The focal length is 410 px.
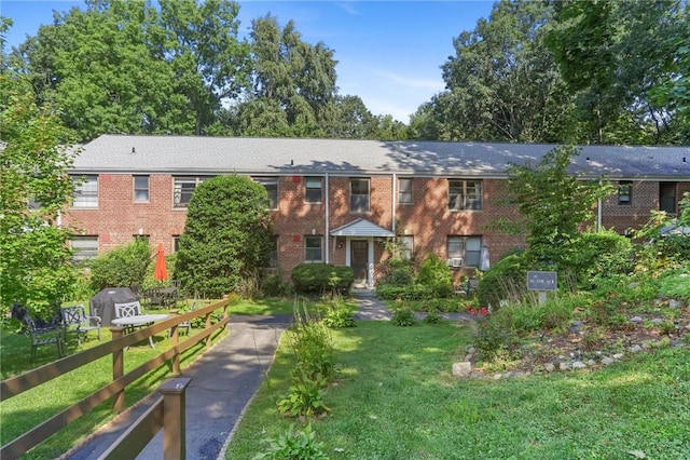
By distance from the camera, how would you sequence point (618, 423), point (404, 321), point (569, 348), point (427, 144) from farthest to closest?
point (427, 144) > point (404, 321) > point (569, 348) > point (618, 423)

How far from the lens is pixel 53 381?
6414 millimetres

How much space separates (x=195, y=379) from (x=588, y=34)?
10.1 meters

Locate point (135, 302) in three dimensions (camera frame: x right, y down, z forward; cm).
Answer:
(-497, 173, 973)

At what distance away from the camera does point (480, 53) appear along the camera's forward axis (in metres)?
33.5

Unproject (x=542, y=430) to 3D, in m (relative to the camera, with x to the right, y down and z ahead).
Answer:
(1.82, 1.84, 3.78)

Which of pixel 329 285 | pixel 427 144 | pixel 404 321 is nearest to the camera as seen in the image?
pixel 404 321

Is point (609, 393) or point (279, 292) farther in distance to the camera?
point (279, 292)

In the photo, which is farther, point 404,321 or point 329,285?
point 329,285

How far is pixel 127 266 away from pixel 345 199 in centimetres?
964

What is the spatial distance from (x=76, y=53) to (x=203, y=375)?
32.9 meters

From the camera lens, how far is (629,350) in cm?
545

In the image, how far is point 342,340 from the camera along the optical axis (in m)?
9.20

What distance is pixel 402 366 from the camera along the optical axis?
6.79 m

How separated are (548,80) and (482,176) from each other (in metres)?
16.4

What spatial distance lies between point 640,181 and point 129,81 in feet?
108

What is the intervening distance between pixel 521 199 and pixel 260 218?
10269mm

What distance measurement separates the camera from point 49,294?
6.36 metres

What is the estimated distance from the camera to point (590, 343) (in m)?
5.84

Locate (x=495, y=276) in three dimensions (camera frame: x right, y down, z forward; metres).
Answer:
(4.33, 1.35, 11.80)

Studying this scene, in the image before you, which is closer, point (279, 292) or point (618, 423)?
point (618, 423)

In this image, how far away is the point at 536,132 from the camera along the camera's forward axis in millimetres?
33219

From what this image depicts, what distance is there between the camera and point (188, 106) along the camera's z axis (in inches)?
1432
